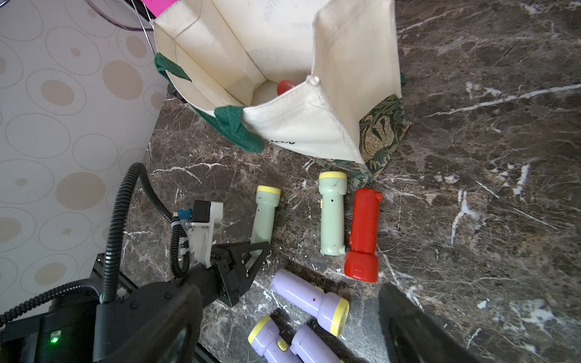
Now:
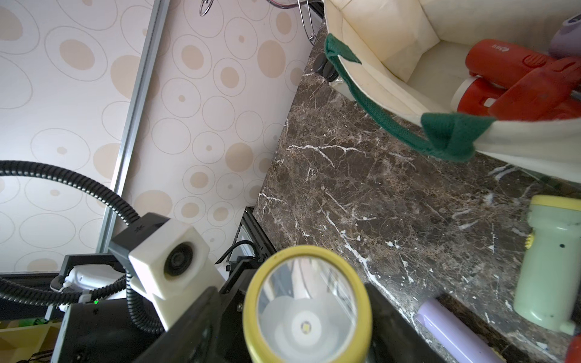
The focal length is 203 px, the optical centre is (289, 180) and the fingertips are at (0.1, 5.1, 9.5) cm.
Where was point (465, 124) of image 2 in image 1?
[231, 111]
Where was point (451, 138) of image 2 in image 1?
[229, 122]
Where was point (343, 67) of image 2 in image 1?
[170, 80]
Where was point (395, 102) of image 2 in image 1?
[211, 107]
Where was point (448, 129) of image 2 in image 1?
[226, 116]
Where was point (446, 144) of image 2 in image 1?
[229, 128]
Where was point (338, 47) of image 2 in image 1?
[165, 64]
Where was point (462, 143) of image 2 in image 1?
[235, 124]
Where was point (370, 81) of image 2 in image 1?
[195, 93]
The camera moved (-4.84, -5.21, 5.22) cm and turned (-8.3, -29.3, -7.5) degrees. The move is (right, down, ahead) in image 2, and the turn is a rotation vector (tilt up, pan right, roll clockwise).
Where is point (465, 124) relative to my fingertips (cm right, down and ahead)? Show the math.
Match in image 1: (231, 111)
Lens distortion: small
Without the rotation = (231, 111) rotated by (8.3, 29.3, 7.5) degrees = (349, 75)
Disparity in x = 349 - 465 = -116 px
Pixels from centre = 349 - 289 = 60 px
Depth = (focal length * move right - pixels from centre * move ahead) / disparity = (203 * (-4.84) - 60 * 5.22) / (-116) = (-982.52 - 313.2) / (-116) = -1295.72 / (-116) = 11.2 cm
Right of the camera ~ 9.7 cm
Down from the camera ~ -2.8 cm
From the fingertips = (right, down, depth) - fingertips = (9.7, -2.8, 11.2) - (0.1, 5.1, 9.5) = (9.6, -7.9, 1.7) cm
Between the fingers? no
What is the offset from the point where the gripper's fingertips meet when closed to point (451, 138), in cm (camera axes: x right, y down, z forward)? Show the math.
Match in image 1: (229, 122)
Lens distortion: small
Without the rotation = (229, 122) rotated by (8.3, 29.3, 7.5) degrees = (345, 88)
Disparity in x = 345 - 451 = -106 px
Pixels from centre = 345 - 289 = 56 px
Depth = (focal length * move right - pixels from centre * move ahead) / disparity = (203 * (-4.84) - 56 * 5.22) / (-106) = (-982.52 - 292.32) / (-106) = -1274.84 / (-106) = 12.0 cm
Right of the camera ~ 9.6 cm
Down from the camera ~ -2.3 cm
From the fingertips = (right, down, depth) - fingertips = (9.6, -2.3, 12.0) - (0.1, 5.1, 9.5) = (9.5, -7.4, 2.5) cm
Between the fingers? no
